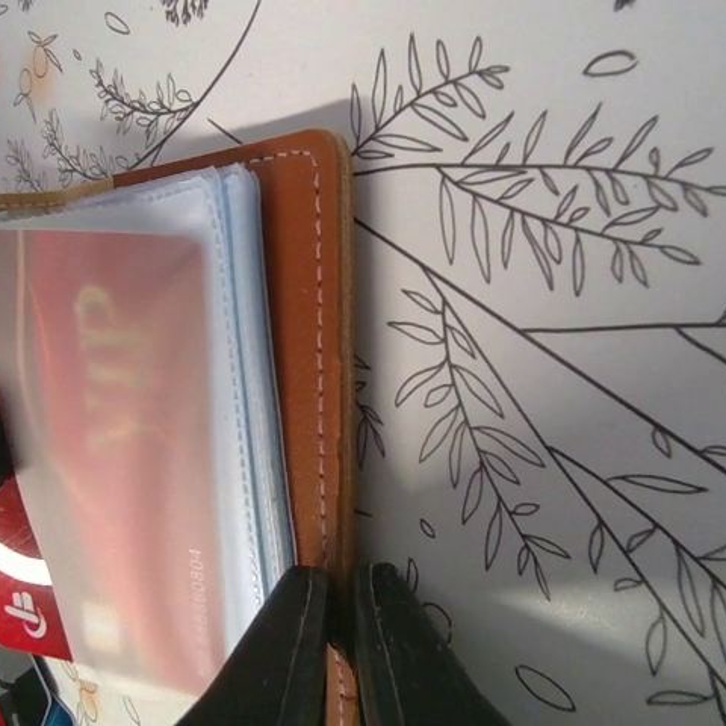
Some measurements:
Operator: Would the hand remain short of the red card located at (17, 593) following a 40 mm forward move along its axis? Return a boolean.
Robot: false
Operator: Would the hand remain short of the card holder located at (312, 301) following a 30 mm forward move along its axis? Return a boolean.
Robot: false
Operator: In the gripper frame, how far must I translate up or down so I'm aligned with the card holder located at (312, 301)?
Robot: 41 mm up
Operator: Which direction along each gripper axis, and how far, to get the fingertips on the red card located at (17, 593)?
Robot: 67 mm left, 25 mm down and 24 mm forward
